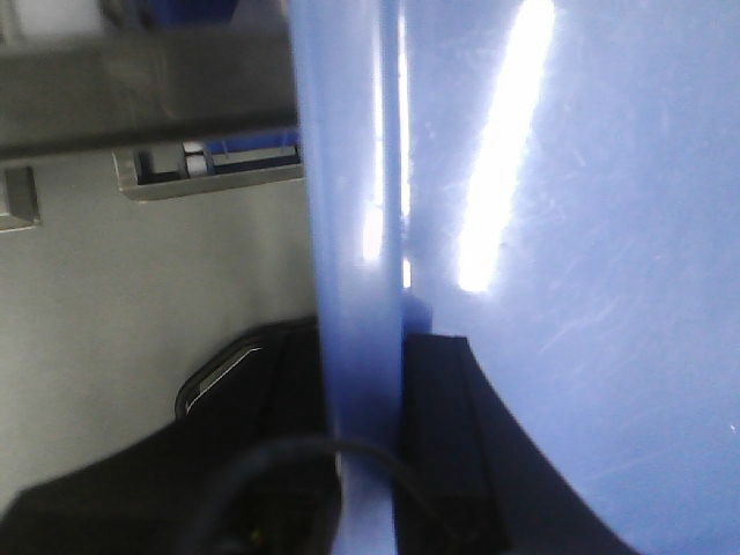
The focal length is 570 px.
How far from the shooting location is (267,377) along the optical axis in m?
0.094

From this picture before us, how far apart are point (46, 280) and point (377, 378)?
0.971 meters

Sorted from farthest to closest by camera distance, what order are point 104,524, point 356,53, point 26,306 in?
point 26,306 > point 356,53 > point 104,524

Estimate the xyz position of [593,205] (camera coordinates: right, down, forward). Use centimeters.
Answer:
(5.5, -1.1, 13.4)

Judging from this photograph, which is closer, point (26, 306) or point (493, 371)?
point (493, 371)

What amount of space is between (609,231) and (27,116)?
18.2cm

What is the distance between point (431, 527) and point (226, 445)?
0.027 meters

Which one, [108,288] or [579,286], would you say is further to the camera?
[108,288]

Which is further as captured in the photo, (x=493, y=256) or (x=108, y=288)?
(x=108, y=288)

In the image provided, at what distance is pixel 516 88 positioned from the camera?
0.393 feet

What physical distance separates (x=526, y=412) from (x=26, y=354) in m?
0.987

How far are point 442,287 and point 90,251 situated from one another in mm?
929

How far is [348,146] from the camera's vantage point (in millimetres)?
92

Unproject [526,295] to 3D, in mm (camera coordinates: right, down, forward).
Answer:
(41, 11, 139)

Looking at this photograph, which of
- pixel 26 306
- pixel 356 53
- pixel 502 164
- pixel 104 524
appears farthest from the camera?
pixel 26 306

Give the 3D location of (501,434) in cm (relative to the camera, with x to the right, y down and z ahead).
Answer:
(2.0, 2.6, 8.1)

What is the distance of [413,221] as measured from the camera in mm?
126

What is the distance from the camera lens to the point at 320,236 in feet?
0.317

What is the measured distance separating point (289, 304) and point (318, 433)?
0.944m

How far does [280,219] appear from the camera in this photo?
3.290ft

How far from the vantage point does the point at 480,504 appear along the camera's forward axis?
0.066 metres

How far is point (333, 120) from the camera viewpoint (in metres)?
0.091

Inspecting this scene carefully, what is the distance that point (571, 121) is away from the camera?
0.410 feet
